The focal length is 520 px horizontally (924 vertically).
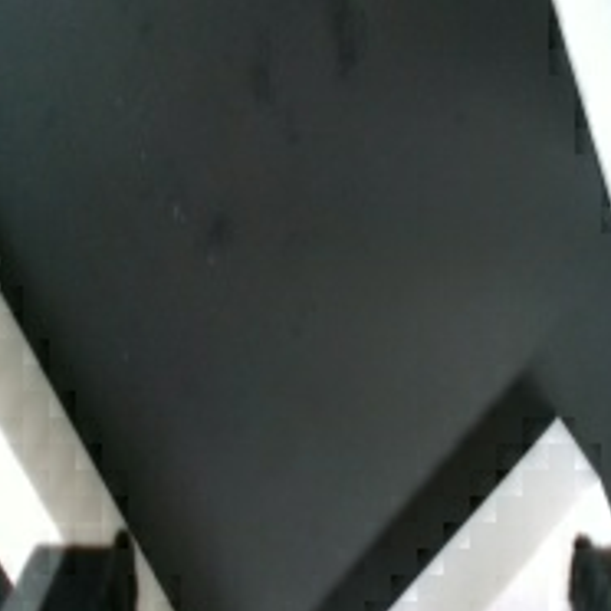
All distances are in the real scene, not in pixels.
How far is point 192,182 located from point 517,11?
12.0cm

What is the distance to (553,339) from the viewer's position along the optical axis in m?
0.201

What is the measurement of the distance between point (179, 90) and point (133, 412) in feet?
0.234

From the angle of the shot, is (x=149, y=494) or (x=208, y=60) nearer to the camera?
(x=208, y=60)

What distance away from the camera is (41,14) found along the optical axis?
177mm

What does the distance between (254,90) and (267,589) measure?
0.373 ft

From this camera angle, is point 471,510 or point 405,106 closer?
point 405,106

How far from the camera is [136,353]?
197 mm

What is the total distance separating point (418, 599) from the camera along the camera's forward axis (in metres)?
0.209

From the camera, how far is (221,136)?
7.28 inches

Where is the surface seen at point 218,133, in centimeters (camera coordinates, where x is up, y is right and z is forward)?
(3.4, -3.1, 18.5)

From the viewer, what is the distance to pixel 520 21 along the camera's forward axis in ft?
0.594

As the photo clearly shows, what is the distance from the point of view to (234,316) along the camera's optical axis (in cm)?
19.6

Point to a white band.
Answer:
(504, 537)

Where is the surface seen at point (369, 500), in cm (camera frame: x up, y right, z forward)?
(-4.5, 2.6, 21.0)

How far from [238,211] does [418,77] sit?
0.070m

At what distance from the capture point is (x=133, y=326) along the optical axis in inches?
7.70
